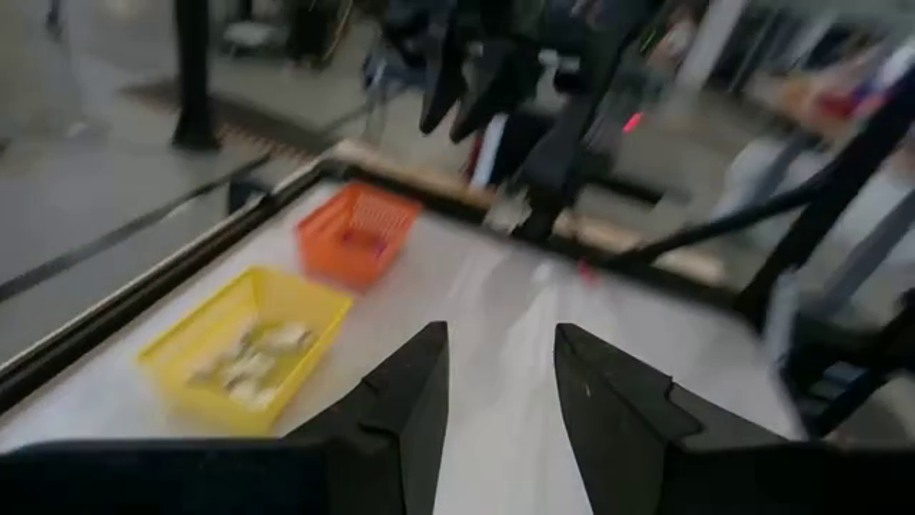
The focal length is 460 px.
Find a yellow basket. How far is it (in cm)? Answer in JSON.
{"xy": [268, 293], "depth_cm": 47.2}
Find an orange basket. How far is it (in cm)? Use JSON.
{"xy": [353, 231], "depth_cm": 65.6}
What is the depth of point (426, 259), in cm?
65.1
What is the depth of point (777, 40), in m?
3.743
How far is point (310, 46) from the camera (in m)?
3.964
